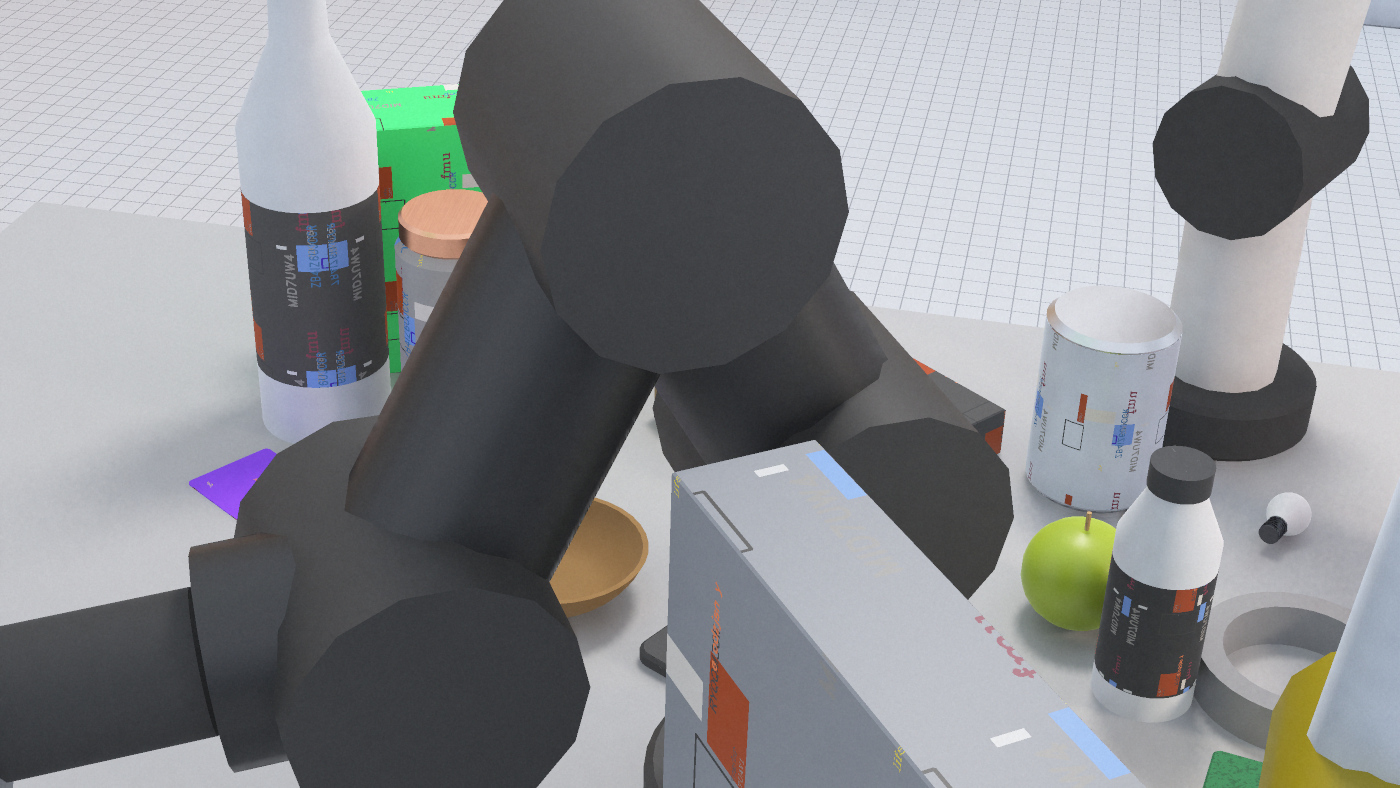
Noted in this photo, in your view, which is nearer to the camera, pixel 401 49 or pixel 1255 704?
pixel 1255 704

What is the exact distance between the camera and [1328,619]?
101.0 cm

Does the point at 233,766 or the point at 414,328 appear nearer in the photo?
the point at 233,766

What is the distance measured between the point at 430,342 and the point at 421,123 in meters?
0.486

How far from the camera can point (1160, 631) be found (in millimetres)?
942

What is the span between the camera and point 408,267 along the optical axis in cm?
107.9

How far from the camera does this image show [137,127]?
342.0 cm

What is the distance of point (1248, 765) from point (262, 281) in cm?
58.3

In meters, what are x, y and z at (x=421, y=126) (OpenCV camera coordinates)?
(-0.161, -0.155, 1.155)

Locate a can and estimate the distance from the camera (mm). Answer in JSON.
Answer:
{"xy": [1101, 396], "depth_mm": 1082}

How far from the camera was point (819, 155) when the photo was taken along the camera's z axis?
661 mm

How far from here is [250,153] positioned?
3.524 ft

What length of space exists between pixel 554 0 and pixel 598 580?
1.373 ft

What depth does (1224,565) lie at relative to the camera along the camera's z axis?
1085mm

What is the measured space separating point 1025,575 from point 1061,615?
28mm

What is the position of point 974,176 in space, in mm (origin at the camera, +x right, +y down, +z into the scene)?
(461, -365, 3354)

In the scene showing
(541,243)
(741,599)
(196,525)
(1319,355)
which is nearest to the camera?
(741,599)

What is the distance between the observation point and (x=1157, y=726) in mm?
968
